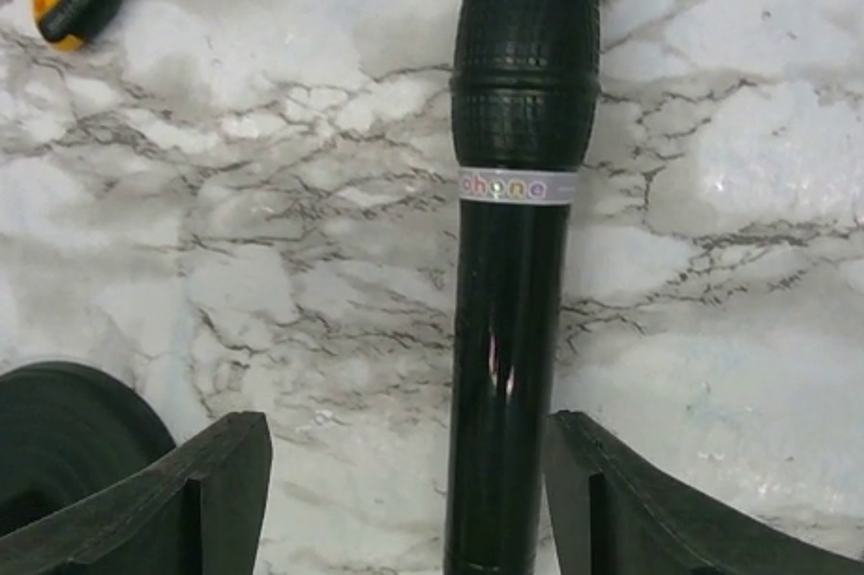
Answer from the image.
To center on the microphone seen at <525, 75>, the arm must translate right.
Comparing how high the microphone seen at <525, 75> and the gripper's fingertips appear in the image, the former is higher.
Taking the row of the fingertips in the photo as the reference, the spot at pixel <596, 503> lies below it.
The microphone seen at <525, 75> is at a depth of 202 millimeters.
